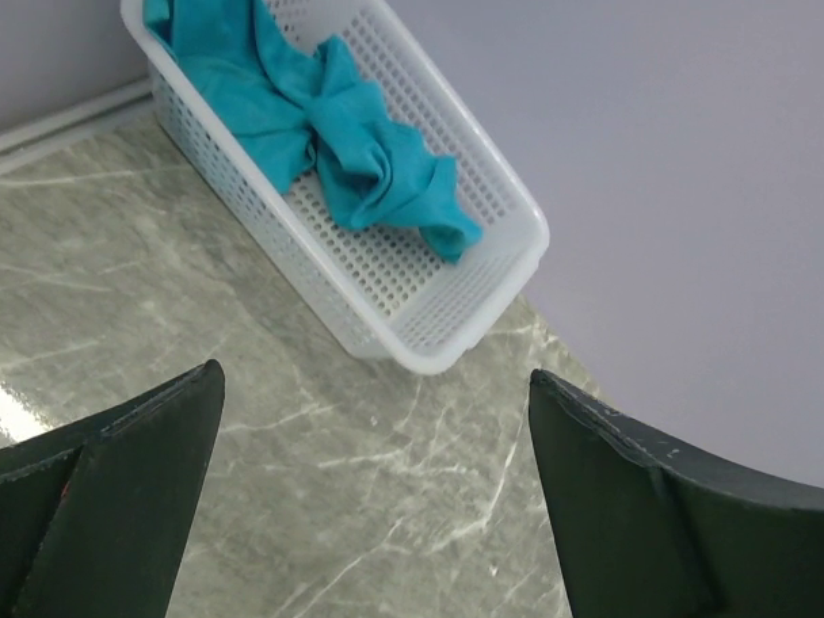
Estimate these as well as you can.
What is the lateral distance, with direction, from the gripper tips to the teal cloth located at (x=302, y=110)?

Left by 87 millimetres.

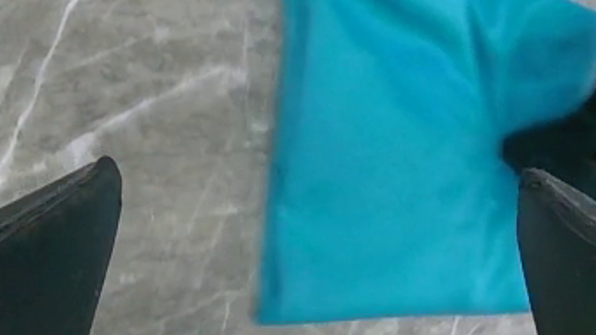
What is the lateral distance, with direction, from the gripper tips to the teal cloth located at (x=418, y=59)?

Right by 47 millimetres.

